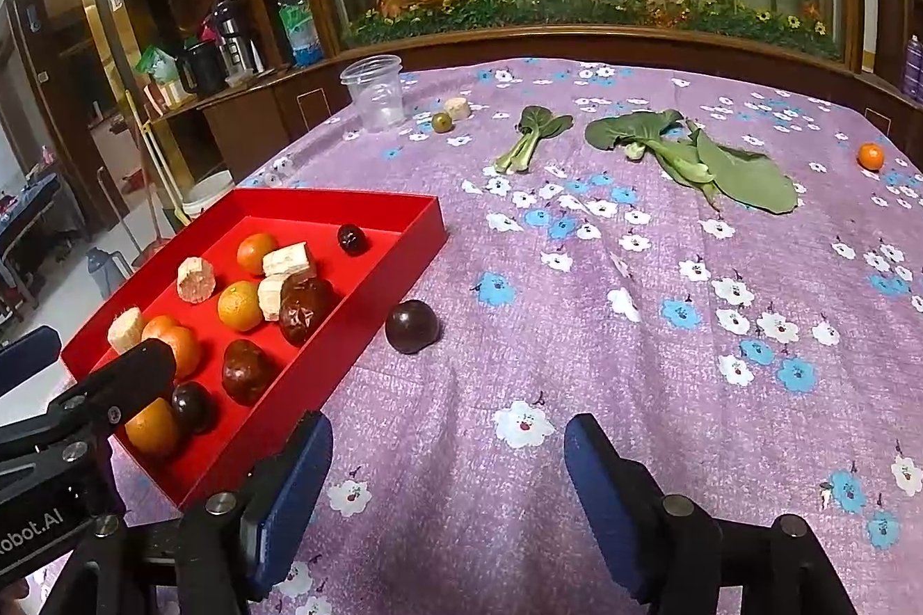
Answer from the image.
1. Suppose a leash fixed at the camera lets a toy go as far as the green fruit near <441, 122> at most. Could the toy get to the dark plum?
yes
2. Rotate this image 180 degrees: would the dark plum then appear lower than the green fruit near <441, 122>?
no
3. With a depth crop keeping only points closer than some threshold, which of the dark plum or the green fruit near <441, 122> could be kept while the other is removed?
the dark plum
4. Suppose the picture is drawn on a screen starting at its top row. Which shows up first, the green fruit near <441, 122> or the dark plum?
the green fruit
